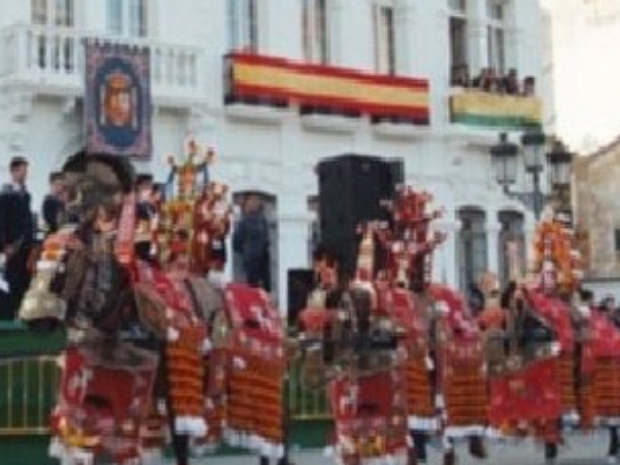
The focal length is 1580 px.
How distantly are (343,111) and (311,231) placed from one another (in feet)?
8.65

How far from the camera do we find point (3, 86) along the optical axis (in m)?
25.5

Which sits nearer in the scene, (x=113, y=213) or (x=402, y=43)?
(x=113, y=213)

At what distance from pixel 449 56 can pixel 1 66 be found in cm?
1250

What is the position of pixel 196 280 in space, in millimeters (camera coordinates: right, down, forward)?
(-891, 377, 12404)

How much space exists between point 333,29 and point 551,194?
26.3ft

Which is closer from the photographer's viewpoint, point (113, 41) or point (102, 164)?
point (102, 164)

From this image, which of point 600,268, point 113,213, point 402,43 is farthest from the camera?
point 600,268

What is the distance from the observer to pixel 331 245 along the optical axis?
56.1 ft

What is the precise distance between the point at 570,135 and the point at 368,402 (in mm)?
48568

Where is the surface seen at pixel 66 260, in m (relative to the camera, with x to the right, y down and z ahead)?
(-1.66, 0.19, 10.71)

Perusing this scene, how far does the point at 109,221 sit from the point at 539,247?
27.2 ft

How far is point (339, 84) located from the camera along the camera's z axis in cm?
3138

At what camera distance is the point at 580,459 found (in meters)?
18.3

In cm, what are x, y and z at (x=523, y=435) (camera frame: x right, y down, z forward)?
(224, 213, 1693)

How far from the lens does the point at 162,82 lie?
91.2 ft

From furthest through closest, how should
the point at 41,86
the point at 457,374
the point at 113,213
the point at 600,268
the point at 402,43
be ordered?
the point at 600,268
the point at 402,43
the point at 41,86
the point at 457,374
the point at 113,213

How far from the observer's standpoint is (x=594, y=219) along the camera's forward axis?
5267cm

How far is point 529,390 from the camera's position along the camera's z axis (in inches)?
662

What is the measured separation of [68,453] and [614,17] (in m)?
52.2

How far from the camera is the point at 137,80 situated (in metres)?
27.2

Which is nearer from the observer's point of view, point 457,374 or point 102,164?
point 102,164

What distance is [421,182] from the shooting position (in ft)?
110
